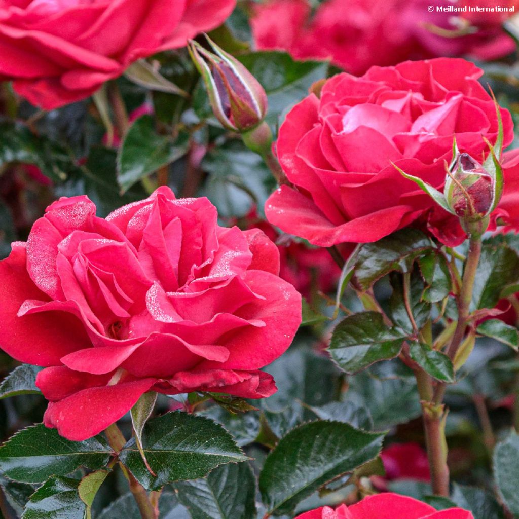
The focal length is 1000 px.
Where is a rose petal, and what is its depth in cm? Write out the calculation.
Position in the image: (94, 408)
Edges: (47, 426), (155, 380)
Size in the image = sqrt((155 - 47)^2 + (426 - 380)^2) = 117 px
True size ≈ 3.1 cm
Distance from the camera = focal length * true size / size in the image = 1000 * 3.1 / 117 = 26.5 cm
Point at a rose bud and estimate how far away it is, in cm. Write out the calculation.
Position in the image: (471, 185)
Edges: (456, 215), (499, 109)
Size in the image = sqrt((499 - 456)^2 + (215 - 109)^2) = 114 px
True size ≈ 3.2 cm
Distance from the camera = focal length * true size / size in the image = 1000 * 3.2 / 114 = 28.1 cm
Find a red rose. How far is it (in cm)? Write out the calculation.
Position in the image: (369, 145)
Edges: (267, 218), (483, 89)
Size in the image = sqrt((483 - 267)^2 + (218 - 89)^2) = 252 px
True size ≈ 7.8 cm
Distance from the camera = focal length * true size / size in the image = 1000 * 7.8 / 252 = 31.0 cm
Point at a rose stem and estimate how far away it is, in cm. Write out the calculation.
Position in the image: (437, 395)
Edges: (433, 490), (473, 239)
Size in the image = sqrt((473 - 433)^2 + (490 - 239)^2) = 254 px
True size ≈ 8.6 cm
Distance from the camera = focal length * true size / size in the image = 1000 * 8.6 / 254 = 33.9 cm
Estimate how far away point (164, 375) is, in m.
0.28
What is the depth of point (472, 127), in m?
0.31
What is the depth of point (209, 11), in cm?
40.2
